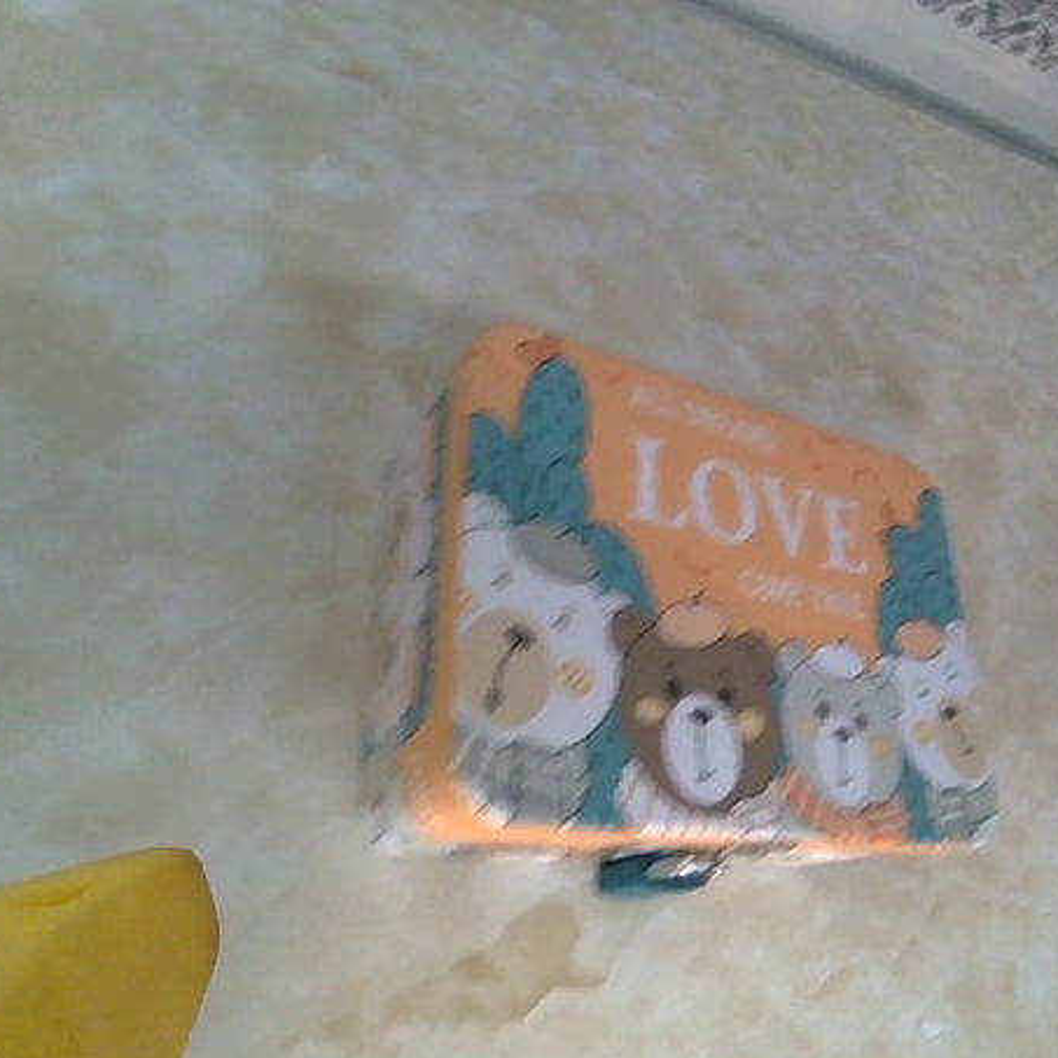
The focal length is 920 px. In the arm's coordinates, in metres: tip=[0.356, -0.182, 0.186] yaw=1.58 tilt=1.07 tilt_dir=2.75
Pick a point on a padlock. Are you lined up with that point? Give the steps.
Padlock: pixel (664, 874)
Where the gripper would land if it went straight down: (258, 982)
Error right in the picture: about 0.094 m
Error up in the picture: about 0.030 m
Picture right, in the arm's axes = (cos(yaw), sin(yaw)) = (cos(1.58), sin(1.58)) = (-0.009, 1.000)
Picture up, in the arm's axes = (-sin(yaw), cos(yaw)) = (-1.000, -0.009)
Move = error right * picture right + error up * picture up = 0.094 * (-0.009, 1.000) + 0.030 * (-1.000, -0.009) = (-0.031, 0.094) m
Goal = tip + move = (0.356, -0.182) + (-0.031, 0.094) = (0.325, -0.088) m
Length of the move = sqrt((-0.031)^2 + 0.094^2) = 0.099 m
Lined up (within 0.02 m)? 0.099 >= 0.02, so no
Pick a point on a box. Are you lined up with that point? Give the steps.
Box: pixel (678, 631)
Where the gripper would land if it went straight down: (258, 982)
Error right in the picture: about 0.068 m
Error up in the picture: about 0.081 m
Picture right, in the arm's axes = (cos(yaw), sin(yaw)) = (cos(1.58), sin(1.58)) = (-0.009, 1.000)
Picture up, in the arm's axes = (-sin(yaw), cos(yaw)) = (-1.000, -0.009)
Move = error right * picture right + error up * picture up = 0.068 * (-0.009, 1.000) + 0.081 * (-1.000, -0.009) = (-0.082, 0.067) m
Goal = tip + move = (0.356, -0.182) + (-0.082, 0.067) = (0.274, -0.115) m
Length of the move = sqrt((-0.082)^2 + 0.067^2) = 0.106 m
Lined up (within 0.02 m)? 0.106 >= 0.02, so no
